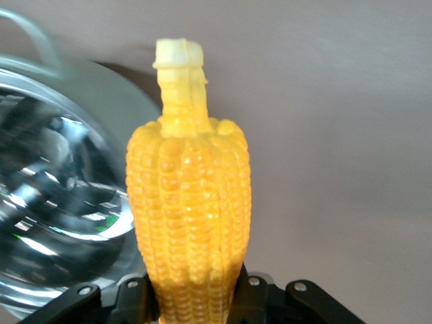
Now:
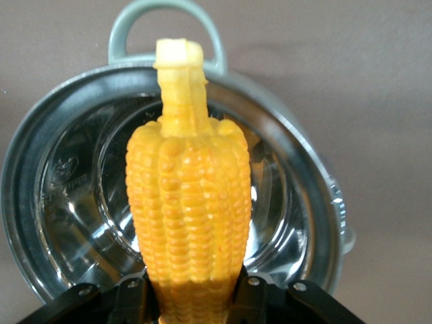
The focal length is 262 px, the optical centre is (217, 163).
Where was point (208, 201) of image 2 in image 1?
moved
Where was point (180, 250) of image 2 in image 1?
moved
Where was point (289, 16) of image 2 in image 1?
[168, 22]
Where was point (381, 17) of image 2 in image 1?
[242, 35]
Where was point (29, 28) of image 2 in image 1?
out of view
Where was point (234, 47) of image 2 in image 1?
[122, 43]
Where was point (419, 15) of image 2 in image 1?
[271, 39]
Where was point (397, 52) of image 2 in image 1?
[256, 67]
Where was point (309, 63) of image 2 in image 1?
hidden
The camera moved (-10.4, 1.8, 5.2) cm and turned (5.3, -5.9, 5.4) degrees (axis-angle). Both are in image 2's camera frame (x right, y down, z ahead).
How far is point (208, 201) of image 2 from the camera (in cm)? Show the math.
Match in image 1: it moved, so can't triangulate
Depth: about 9.6 cm
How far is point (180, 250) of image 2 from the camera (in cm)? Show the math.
Match in image 1: it moved, so can't triangulate
Depth: about 10.3 cm
